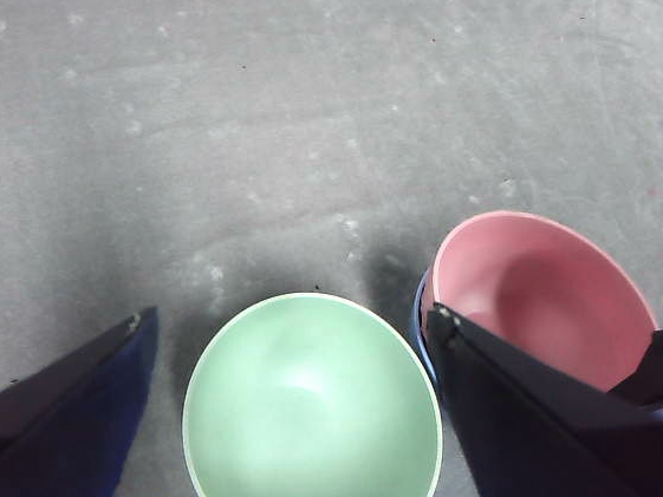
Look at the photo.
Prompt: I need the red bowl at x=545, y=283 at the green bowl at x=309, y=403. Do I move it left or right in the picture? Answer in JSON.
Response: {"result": "left"}

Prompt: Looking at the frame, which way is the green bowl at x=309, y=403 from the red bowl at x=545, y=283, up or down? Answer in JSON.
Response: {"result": "down"}

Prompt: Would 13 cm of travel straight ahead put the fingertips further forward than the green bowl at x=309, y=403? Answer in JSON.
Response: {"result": false}

